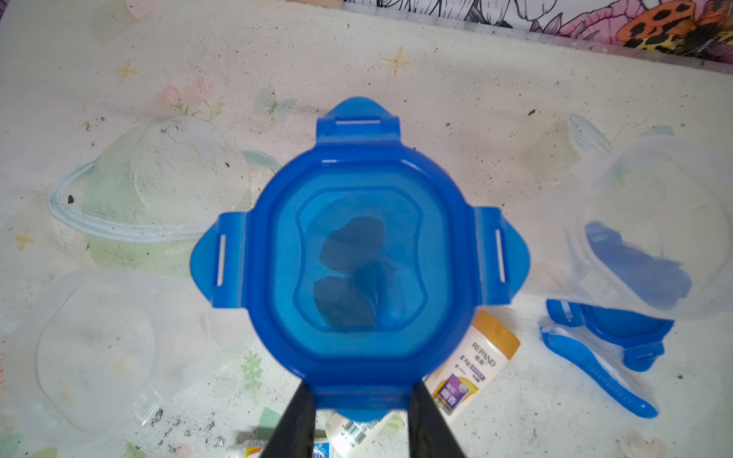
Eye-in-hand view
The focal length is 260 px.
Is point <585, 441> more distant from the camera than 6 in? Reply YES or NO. YES
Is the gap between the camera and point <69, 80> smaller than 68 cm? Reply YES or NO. YES
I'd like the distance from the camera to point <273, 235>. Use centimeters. About 9.6 cm from the camera.
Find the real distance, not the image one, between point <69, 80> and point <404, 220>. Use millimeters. approx 469 mm
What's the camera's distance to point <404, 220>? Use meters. Estimated at 0.094 m.
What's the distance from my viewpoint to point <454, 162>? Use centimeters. Estimated at 27.5 cm.
